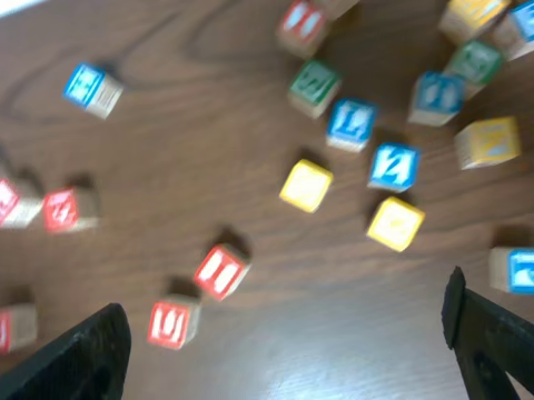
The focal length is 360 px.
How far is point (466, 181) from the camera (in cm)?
29.5
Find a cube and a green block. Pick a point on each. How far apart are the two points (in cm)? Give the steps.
Cube: at (522, 267), depth ≈ 25.6 cm
Green block: at (317, 78), depth ≈ 28.7 cm
Offset in the image plane ≈ 20.4 cm
Depth offset = 28.7 - 25.6 = 3.1 cm
Distance = sqrt(offset in the image plane^2 + depth offset^2) = sqrt(20.4^2 + 3.1^2) = 20.6 cm
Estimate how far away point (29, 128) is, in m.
0.350
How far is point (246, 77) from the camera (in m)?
0.326
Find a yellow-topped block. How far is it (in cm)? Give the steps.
Location: (304, 189)
Edge pixels: (296, 206), (316, 165)
Span in pixels = sqrt((316 - 296)^2 + (206 - 165)^2) = 46 px
True span ≈ 3.5 cm
Distance = focal length * true span / span in pixels = 360 * 3.5 / 46 = 27.4 cm
